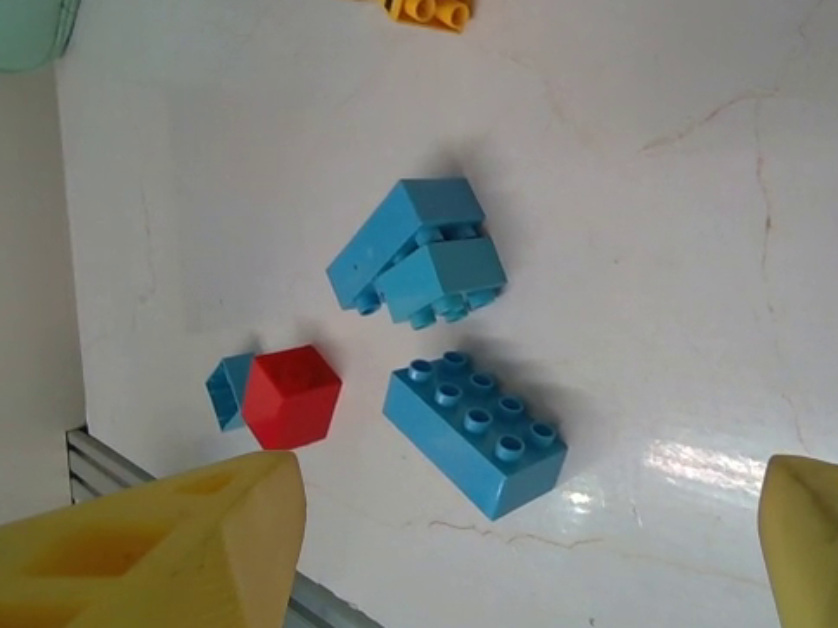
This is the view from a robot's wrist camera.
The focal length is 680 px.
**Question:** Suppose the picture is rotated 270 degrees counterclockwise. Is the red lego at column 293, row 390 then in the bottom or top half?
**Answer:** top

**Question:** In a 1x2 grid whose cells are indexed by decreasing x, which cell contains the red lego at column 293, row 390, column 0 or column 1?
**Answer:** column 1

